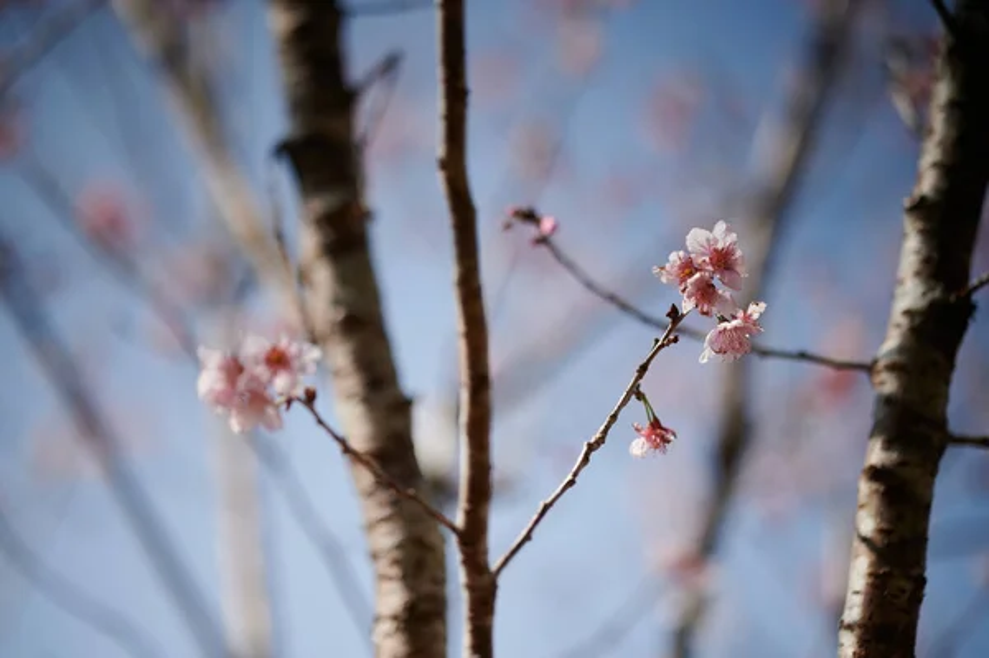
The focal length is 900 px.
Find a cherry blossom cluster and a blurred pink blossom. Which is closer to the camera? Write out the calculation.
Cherry blossom cluster: at (709, 296), depth ≈ 37.9 cm
Blurred pink blossom: at (254, 380), depth ≈ 43.5 cm
Depths: 37.9 < 43.5
Answer: cherry blossom cluster
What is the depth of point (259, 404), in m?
0.437
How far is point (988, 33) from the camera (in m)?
0.469
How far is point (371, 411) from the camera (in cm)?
49.5
